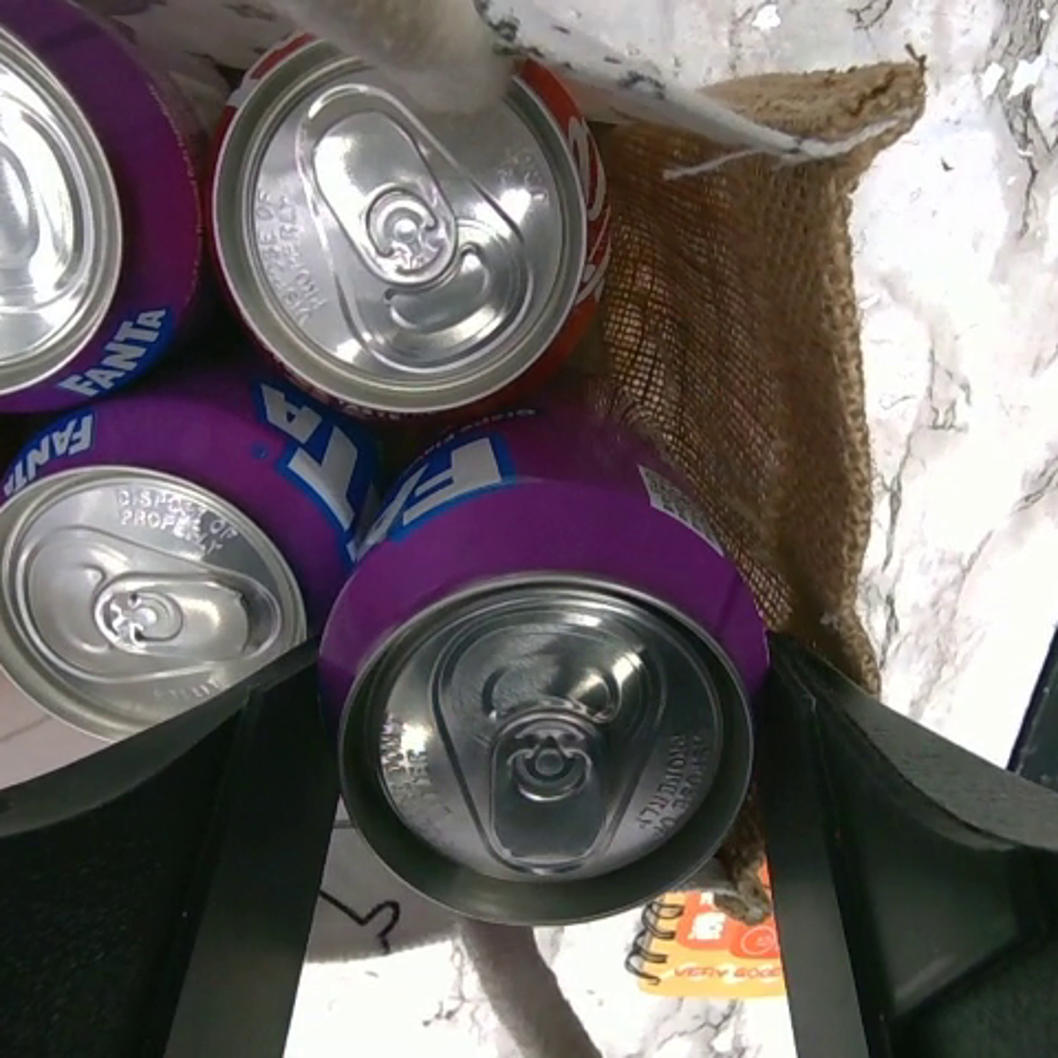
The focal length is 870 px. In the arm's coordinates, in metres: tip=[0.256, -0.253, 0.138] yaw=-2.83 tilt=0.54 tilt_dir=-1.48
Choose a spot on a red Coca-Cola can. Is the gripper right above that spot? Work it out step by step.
Red Coca-Cola can: at (413, 258)
Spot straight below the gripper: (552, 647)
Offset right in the picture ≈ -0.020 m
Offset up in the picture ≈ 0.064 m
Picture right, in the arm's axes = (cos(yaw), sin(yaw)) = (cos(-2.83), sin(-2.83)) = (-0.952, -0.307)
Picture up, in the arm's axes = (-sin(yaw), cos(yaw)) = (0.307, -0.952)
Move = offset right × picture right + offset up × picture up = -0.020 × (-0.952, -0.307) + 0.064 × (0.307, -0.952) = (0.039, -0.055) m
New position = tip + move = (0.256, -0.253) + (0.039, -0.055) = (0.295, -0.308) m
Length of the move = √(0.039² + (-0.055)²) = 0.067 m
Lined up (within 0.02 m)? 0.067 ≥ 0.02, so no
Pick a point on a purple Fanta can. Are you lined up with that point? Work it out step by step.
Purple Fanta can: at (168, 541)
Spot straight below the gripper: (552, 647)
Offset right in the picture ≈ -0.062 m
Offset up in the picture ≈ 0.020 m
Picture right, in the arm's axes = (cos(yaw), sin(yaw)) = (cos(-2.83), sin(-2.83)) = (-0.952, -0.307)
Picture up, in the arm's axes = (-sin(yaw), cos(yaw)) = (0.307, -0.952)
Move = offset right × picture right + offset up × picture up = -0.062 × (-0.952, -0.307) + 0.020 × (0.307, -0.952) = (0.065, 0.000) m
New position = tip + move = (0.256, -0.253) + (0.065, 0.000) = (0.321, -0.253) m
Length of the move = √(0.065² + 0.000²) = 0.065 m
Lined up (within 0.02 m)? 0.065 ≥ 0.02, so no
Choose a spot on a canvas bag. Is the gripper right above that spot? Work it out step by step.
Canvas bag: at (726, 347)
Spot straight below the gripper: (552, 647)
Offset right in the picture ≈ 0.029 m
Offset up in the picture ≈ 0.050 m
Picture right, in the arm's axes = (cos(yaw), sin(yaw)) = (cos(-2.83), sin(-2.83)) = (-0.952, -0.307)
Picture up, in the arm's axes = (-sin(yaw), cos(yaw)) = (0.307, -0.952)
Move = offset right × picture right + offset up × picture up = 0.029 × (-0.952, -0.307) + 0.050 × (0.307, -0.952) = (-0.012, -0.057) m
New position = tip + move = (0.256, -0.253) + (-0.012, -0.057) = (0.244, -0.310) m
Length of the move = √((-0.012)² + (-0.057)²) = 0.058 m
Lined up (within 0.02 m)? 0.058 ≥ 0.02, so no
